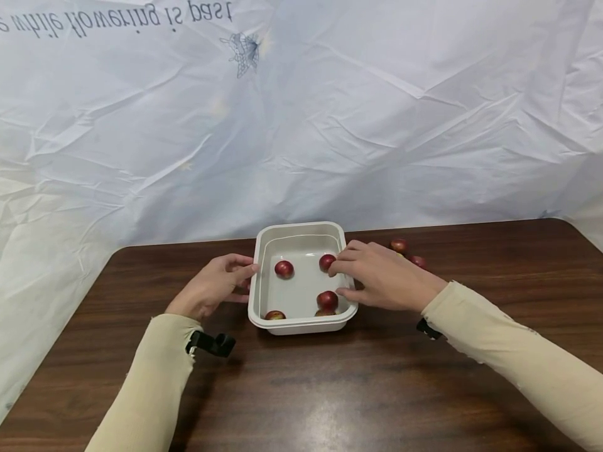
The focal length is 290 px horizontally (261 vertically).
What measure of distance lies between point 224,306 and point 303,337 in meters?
0.151

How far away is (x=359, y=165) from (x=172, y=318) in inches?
14.42

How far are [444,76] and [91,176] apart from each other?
565 millimetres

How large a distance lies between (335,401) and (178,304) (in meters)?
0.253

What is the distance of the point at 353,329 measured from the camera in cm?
47.8

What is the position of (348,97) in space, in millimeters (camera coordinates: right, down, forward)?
(67, -203, 410)

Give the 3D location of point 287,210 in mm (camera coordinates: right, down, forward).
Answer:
(-28, -35, 585)

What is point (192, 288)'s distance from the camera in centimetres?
39.3

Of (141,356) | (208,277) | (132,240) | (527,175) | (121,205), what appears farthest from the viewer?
(132,240)

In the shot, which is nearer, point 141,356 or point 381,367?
point 141,356

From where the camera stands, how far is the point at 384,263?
1.193ft

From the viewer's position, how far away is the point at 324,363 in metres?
0.435

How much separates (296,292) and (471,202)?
0.387m

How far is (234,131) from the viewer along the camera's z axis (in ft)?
1.496

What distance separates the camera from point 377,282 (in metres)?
0.357

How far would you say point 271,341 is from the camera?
471mm

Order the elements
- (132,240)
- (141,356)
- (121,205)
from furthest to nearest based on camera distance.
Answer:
(132,240), (121,205), (141,356)

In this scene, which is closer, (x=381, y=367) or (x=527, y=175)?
(x=381, y=367)

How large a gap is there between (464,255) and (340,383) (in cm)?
34.7

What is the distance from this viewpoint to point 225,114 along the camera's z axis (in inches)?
16.30

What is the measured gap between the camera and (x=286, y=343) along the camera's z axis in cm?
46.3

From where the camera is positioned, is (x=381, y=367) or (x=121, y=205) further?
(x=121, y=205)

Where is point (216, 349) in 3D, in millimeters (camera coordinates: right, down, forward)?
(-109, 177, 381)
